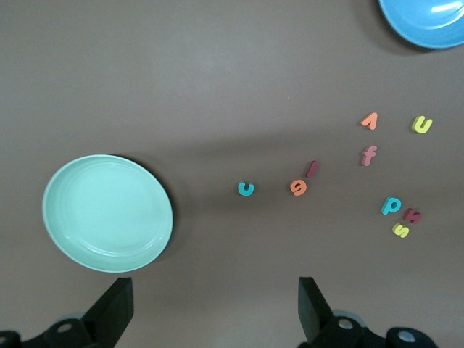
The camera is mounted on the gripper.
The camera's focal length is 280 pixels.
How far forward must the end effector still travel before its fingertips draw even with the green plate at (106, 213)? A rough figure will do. about 0.29 m
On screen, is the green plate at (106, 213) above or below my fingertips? above
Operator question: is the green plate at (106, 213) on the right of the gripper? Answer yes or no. no
